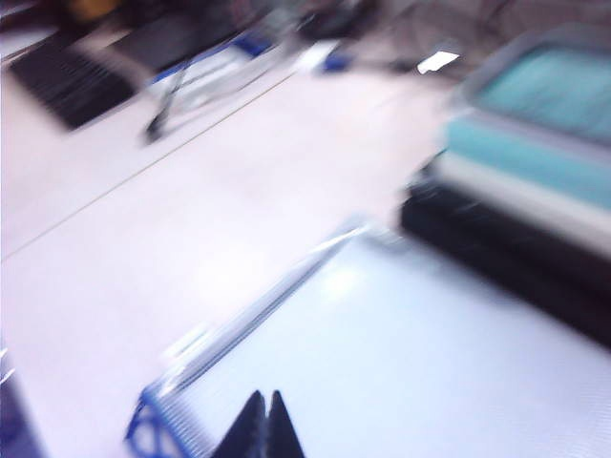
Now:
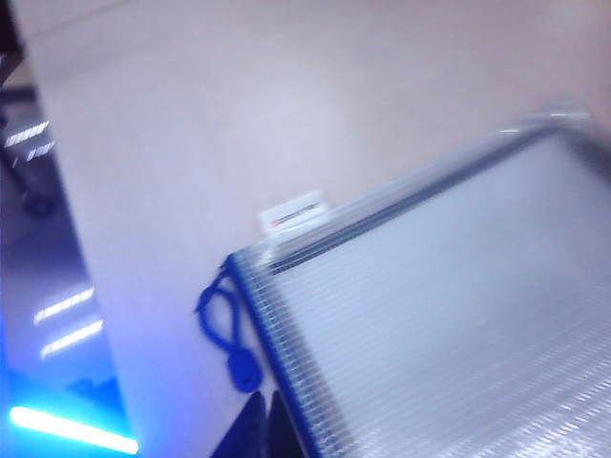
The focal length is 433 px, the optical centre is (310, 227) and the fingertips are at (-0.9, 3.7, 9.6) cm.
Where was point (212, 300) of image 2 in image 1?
[138, 429]
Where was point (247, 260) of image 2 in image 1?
[158, 388]
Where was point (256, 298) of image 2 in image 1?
[168, 414]
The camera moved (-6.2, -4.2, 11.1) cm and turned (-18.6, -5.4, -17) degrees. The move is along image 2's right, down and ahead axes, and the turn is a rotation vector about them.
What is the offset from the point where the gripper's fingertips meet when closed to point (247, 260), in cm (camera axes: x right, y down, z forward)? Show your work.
Match in image 1: (158, 388)
Lens distortion: small
Corrected for the turn = (158, 388) rotated by (18.6, 5.4, 17) degrees = (191, 199)
Shift in y = 199 − 260 = -61 px
Pixels from centre = 199 − 227 = -28 px
Depth = (focal length × move down − pixels from centre × move ahead) / shift = (433 × (-4.2) − (-28) × 11.1) / (-61) = (-1818.6 − (-310.8)) / (-61) = -1507.8 / (-61) = 24.7 cm
Right of the camera = (x − centre x) × depth / focal length = (247 − 310) × 24.7 / 433 = -3.6 cm
Down from the camera = (y − centre y) × depth / focal length = (260 − 227) × 24.7 / 433 = 1.9 cm
From the fingertips = (right, down, depth) − fingertips = (-3.6, 1.9, 24.7) − (-0.9, 3.7, 9.6) = (-2.7, -1.8, 15.1) cm
Would closing now pinch that exact spot? no
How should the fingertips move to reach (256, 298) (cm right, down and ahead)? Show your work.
Match in image 1: (168, 414)
Lens distortion: small
Corrected for the turn = (168, 414) rotated by (18.6, 5.4, 17) degrees = (195, 224)
Shift in y = 224 − 298 = -74 px
Pixels from centre = 224 − 227 = -3 px
Depth = (focal length × move down − pixels from centre × move ahead) / shift = (433 × (-4.2) − (-3) × 11.1) / (-74) = (-1818.6 − (-33.3)) / (-74) = -1785.3 / (-74) = 24.1 cm
Right of the camera = (x − centre x) × depth / focal length = (256 − 310) × 24.1 / 433 = -3.0 cm
Down from the camera = (y − centre y) × depth / focal length = (298 − 227) × 24.1 / 433 = 4.0 cm
From the fingertips = (right, down, depth) − fingertips = (-3.0, 4.0, 24.1) − (-0.9, 3.7, 9.6) = (-2.1, 0.3, 14.5) cm
Would closing now pinch that exact spot? no
